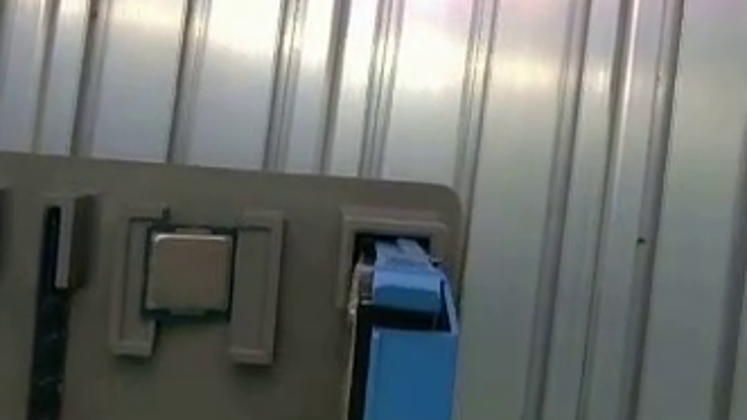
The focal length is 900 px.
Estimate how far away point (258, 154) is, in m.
0.37
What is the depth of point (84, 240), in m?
0.35
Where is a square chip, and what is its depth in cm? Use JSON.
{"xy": [188, 267], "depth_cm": 35.2}
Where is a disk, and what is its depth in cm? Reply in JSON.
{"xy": [409, 362], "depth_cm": 21.3}
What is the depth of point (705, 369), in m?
0.38
